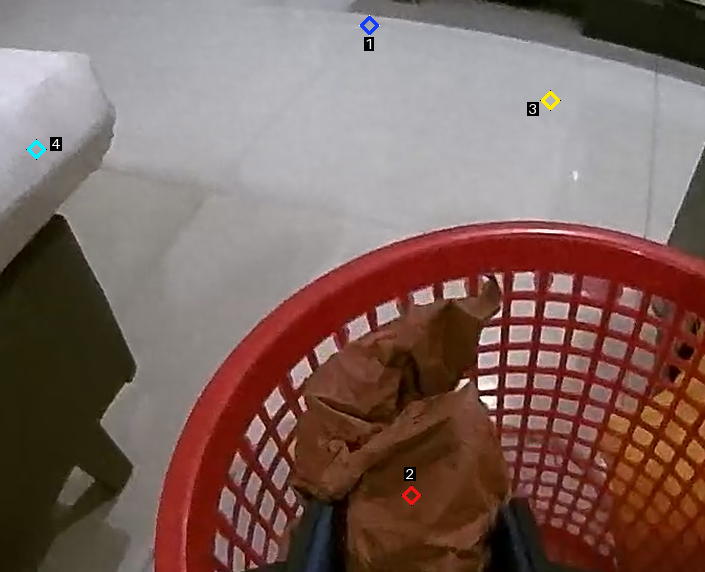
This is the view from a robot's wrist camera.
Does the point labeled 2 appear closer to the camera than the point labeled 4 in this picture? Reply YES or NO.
YES
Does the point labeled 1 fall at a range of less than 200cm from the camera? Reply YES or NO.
YES
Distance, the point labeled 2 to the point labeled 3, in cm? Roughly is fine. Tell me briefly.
It's about 106cm.
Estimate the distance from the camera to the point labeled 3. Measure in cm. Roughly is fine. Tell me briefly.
105cm from the camera.
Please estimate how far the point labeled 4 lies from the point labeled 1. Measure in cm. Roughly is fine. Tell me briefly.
It's about 110cm.
